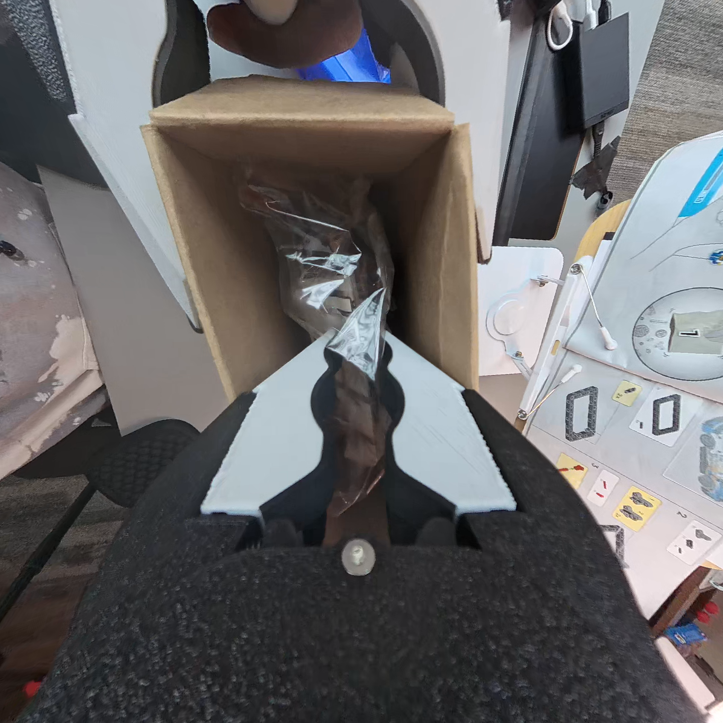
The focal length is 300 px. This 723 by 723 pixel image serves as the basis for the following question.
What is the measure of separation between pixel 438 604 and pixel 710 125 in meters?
1.98

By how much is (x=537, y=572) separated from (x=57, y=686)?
0.07 metres

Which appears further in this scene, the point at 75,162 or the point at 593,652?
the point at 75,162

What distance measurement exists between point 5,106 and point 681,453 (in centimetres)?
74.8

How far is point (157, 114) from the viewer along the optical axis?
2.56 inches

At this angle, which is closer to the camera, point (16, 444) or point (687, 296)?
point (687, 296)

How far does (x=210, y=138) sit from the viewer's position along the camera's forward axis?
0.07 m

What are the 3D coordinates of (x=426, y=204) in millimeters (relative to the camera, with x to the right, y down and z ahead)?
(21, -50, 96)

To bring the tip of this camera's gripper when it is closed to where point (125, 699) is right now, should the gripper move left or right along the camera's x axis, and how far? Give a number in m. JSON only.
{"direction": "left", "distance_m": 0.029}

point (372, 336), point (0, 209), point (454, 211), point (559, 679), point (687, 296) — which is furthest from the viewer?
point (0, 209)

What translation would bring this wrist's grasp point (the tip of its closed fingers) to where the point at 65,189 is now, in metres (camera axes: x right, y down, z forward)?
(-0.341, -0.184, 0.197)

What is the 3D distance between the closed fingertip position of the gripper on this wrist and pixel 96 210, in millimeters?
415

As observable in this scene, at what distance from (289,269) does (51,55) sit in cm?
7.6

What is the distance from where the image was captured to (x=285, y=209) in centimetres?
11.2

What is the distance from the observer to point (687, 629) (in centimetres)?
137.8

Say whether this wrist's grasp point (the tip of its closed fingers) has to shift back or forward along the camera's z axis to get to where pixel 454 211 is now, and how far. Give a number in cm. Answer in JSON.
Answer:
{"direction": "back", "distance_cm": 7.2}

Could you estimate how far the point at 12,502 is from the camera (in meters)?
1.22

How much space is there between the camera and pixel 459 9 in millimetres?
75

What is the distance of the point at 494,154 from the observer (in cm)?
9.5

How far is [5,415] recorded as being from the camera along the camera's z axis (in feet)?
1.05

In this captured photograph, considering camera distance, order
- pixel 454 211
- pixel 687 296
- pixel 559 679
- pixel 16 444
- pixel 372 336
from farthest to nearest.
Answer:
pixel 16 444 > pixel 687 296 > pixel 372 336 > pixel 454 211 > pixel 559 679

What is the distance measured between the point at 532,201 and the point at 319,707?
578 mm

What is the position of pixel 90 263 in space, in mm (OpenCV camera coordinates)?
(-342, -124, 383)

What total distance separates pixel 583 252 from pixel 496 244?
152 mm

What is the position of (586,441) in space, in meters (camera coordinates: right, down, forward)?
(0.263, 0.093, 0.356)

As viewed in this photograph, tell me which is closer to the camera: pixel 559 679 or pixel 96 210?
pixel 559 679

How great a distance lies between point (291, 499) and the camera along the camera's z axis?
0.07 metres
